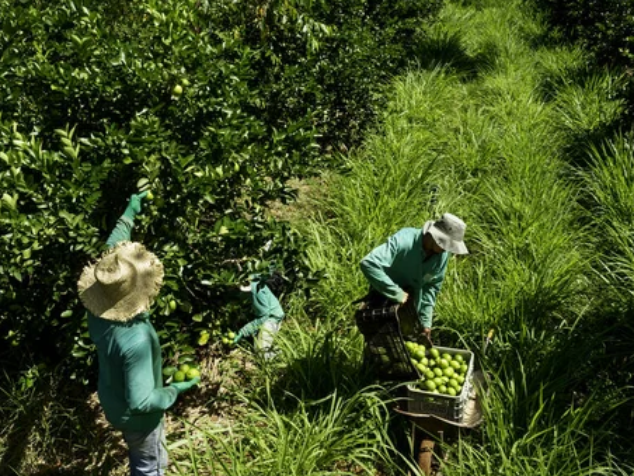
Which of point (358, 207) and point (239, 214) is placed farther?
point (358, 207)

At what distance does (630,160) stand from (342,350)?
3500 millimetres

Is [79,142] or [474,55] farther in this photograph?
[474,55]

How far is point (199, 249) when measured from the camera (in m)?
3.27

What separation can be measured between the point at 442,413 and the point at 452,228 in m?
0.94

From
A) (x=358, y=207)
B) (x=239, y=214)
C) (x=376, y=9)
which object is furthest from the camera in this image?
(x=376, y=9)

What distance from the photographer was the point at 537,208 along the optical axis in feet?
15.9

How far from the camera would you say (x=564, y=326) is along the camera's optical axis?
12.3 feet

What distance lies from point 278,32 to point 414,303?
2986 mm

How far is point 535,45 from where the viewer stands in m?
10.6

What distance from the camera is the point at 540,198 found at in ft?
16.2

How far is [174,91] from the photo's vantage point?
3177 mm

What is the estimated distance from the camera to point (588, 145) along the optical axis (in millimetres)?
6079

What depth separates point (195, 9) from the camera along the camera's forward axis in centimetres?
373

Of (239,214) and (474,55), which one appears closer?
(239,214)

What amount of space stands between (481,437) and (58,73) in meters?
3.05

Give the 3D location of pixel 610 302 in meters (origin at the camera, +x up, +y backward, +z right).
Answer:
(-0.44, -3.89, 2.02)

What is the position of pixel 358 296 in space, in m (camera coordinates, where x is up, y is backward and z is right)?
(-0.42, -4.07, 0.30)

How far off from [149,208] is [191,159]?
0.35 meters

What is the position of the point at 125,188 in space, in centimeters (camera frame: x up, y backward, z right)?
(28, -318, -108)

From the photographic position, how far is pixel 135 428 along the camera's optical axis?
99.8 inches

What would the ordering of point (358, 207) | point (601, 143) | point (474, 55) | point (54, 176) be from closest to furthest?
point (54, 176)
point (358, 207)
point (601, 143)
point (474, 55)

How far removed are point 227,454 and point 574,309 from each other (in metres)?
2.48
